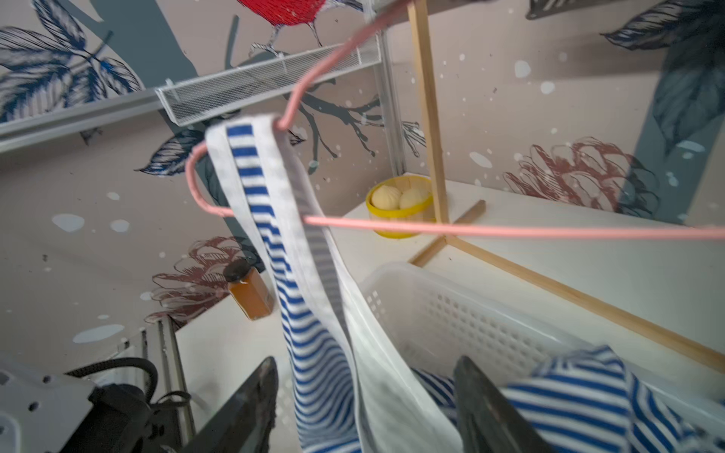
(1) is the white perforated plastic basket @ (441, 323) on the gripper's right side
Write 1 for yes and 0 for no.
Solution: 1
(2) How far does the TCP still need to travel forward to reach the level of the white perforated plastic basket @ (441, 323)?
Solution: Around 7 inches
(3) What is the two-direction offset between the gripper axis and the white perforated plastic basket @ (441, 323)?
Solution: Right: 4 inches, then down: 6 inches
